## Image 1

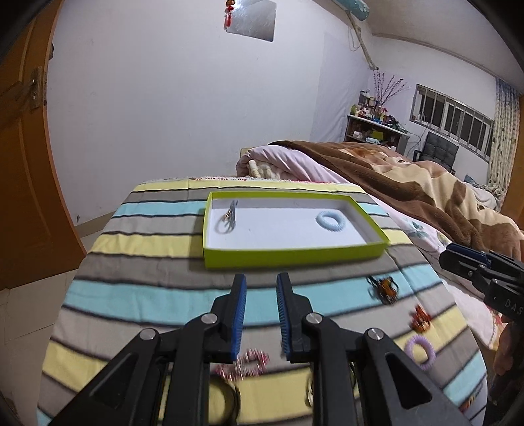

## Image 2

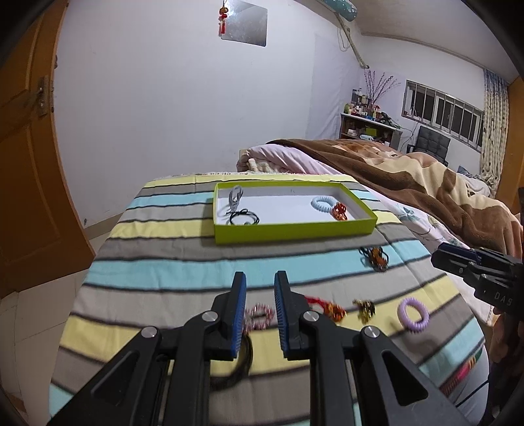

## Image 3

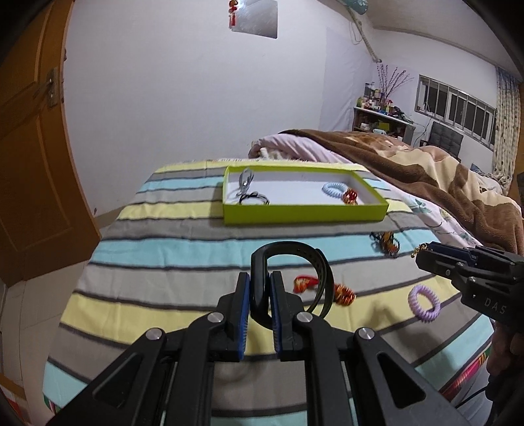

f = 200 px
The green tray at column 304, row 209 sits 284 millimeters from the camera.
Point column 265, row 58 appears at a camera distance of 1188 millimeters.
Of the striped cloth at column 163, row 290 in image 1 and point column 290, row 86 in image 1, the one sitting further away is point column 290, row 86 in image 1.
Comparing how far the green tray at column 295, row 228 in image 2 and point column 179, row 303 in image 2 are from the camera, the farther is the green tray at column 295, row 228 in image 2.
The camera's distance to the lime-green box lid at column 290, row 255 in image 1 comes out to 249 millimeters.
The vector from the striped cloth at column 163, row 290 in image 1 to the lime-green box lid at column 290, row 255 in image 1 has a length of 160 millimeters.
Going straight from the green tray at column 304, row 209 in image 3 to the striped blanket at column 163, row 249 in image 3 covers 201 millimeters.
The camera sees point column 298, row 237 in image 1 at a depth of 314 millimeters.
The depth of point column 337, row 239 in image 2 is 312 millimeters.
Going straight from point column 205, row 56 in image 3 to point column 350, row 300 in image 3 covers 1410 millimeters.
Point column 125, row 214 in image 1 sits 322 millimeters from the camera.
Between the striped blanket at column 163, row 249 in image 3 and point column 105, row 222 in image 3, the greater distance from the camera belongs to point column 105, row 222 in image 3.
